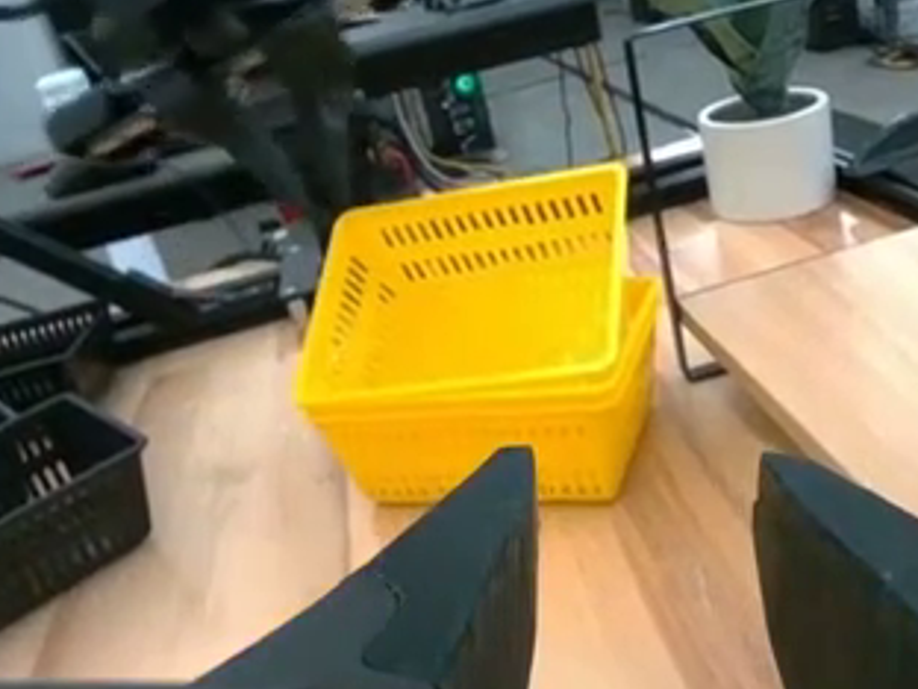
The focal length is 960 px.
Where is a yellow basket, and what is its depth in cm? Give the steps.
Position in the image: (466, 310)
Opposite edges: (319, 301), (621, 274)
Size in the image = sqrt((621 - 319)**2 + (301 - 274)**2) = 303 px
True size ~ 14.8 cm
Distance from the camera = focal length * true size / size in the image = 960 * 14.8 / 303 = 46.9 cm
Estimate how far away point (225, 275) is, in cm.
81.9
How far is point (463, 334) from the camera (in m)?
0.494
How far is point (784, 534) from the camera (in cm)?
9.5
